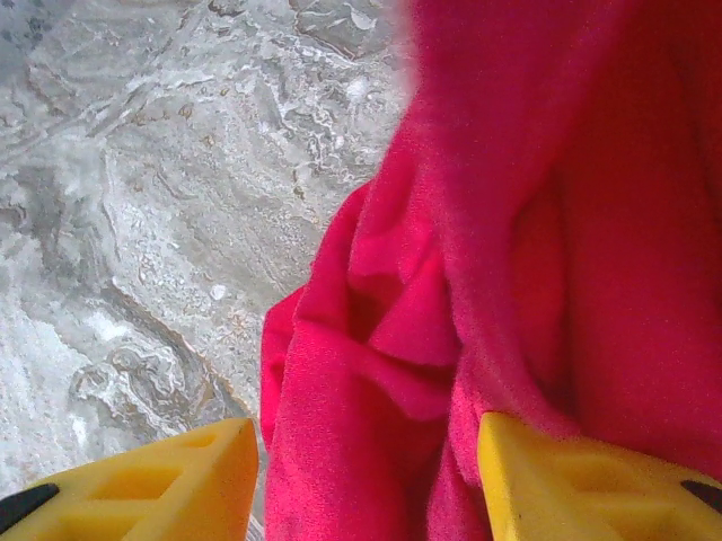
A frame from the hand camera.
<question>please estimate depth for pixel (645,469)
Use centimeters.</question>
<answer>Along the camera's viewing axis, pixel (645,469) is 6.7 cm out.</answer>
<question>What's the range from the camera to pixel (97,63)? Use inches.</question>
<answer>The camera is separated from pixel (97,63) by 16.0 in.</answer>
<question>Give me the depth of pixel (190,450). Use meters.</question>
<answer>The distance between the lens and pixel (190,450) is 0.076 m.</answer>
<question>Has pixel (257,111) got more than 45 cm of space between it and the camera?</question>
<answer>No.</answer>
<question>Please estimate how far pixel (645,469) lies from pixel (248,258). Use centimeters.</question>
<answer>The distance from pixel (645,469) to pixel (248,258) is 24.6 cm.</answer>
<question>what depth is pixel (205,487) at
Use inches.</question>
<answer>From the lens, pixel (205,487) is about 2.7 in away.</answer>
